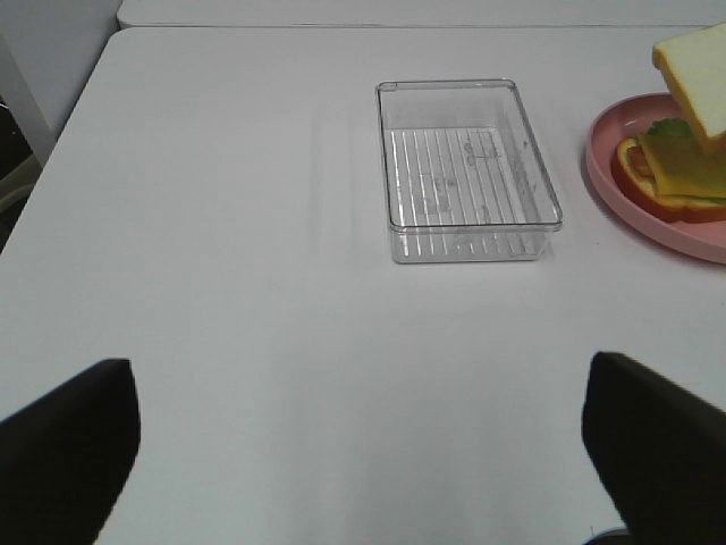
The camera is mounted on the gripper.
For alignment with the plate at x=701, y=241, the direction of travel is right.
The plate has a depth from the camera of 44.0 centimeters.
